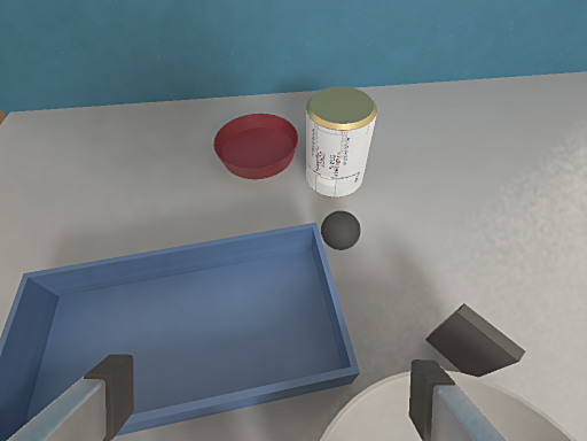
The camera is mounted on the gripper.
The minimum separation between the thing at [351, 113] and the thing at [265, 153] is 21 millimeters.
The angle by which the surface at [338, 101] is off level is 0 degrees.
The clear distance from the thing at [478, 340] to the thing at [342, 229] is 107 millimeters.
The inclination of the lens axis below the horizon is 54 degrees.
